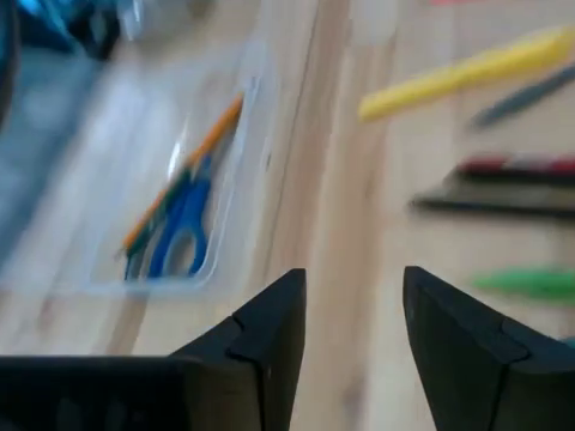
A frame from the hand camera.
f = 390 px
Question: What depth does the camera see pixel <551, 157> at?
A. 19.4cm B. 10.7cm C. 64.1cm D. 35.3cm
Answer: A.

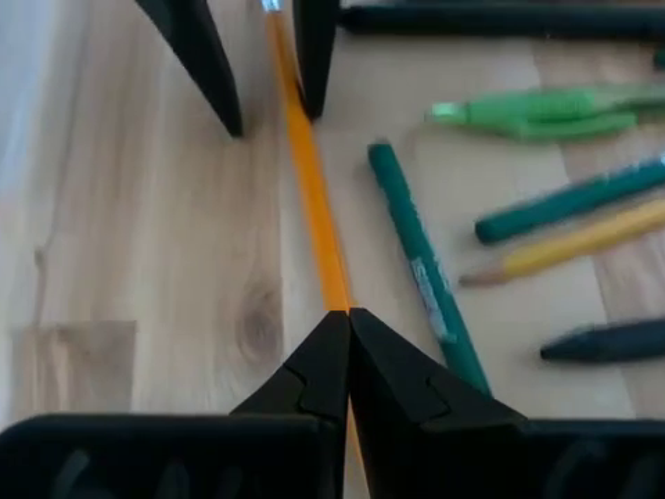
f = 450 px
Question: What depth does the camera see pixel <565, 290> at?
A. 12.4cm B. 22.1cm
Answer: A.

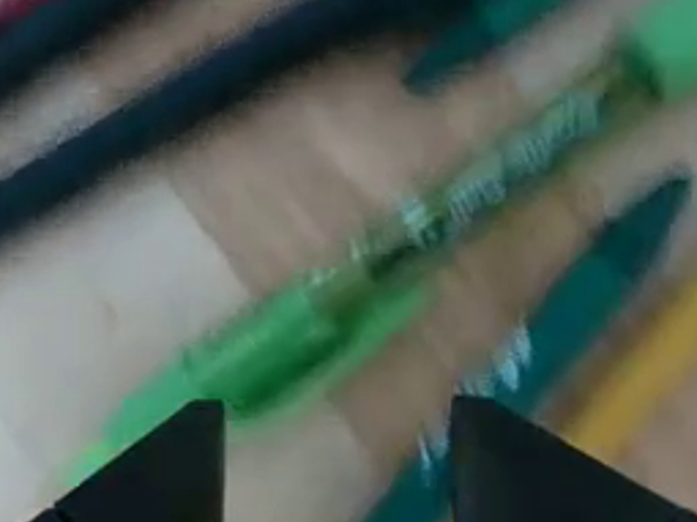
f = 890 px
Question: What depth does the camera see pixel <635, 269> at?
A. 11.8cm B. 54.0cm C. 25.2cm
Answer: A.

